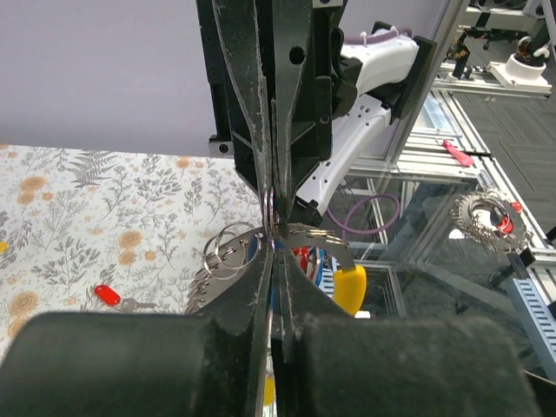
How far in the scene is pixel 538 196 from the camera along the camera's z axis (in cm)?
212.8

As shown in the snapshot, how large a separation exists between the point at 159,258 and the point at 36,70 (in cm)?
47.7

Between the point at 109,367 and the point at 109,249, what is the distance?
0.64 metres

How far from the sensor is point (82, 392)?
29 mm

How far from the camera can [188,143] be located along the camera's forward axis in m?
0.82

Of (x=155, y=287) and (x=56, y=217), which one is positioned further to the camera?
(x=56, y=217)

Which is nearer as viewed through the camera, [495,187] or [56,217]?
[56,217]

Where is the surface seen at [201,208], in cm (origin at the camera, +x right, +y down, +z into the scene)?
(-15.9, -1.0, 67.9)

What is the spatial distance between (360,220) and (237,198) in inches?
10.32

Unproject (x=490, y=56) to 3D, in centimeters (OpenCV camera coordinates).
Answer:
(79.6, -59.5, 126.4)

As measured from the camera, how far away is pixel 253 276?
0.10m

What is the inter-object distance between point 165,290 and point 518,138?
2937mm

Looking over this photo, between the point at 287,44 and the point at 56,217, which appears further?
the point at 56,217

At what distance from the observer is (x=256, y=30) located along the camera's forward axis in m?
0.17

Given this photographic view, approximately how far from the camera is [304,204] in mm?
504

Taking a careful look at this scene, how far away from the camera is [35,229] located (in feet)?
2.00

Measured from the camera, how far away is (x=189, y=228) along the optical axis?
25.29 inches

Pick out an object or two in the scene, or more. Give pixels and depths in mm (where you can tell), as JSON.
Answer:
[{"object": "yellow tag", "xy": [350, 287]}, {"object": "red-tagged key", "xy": [106, 294], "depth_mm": 532}]
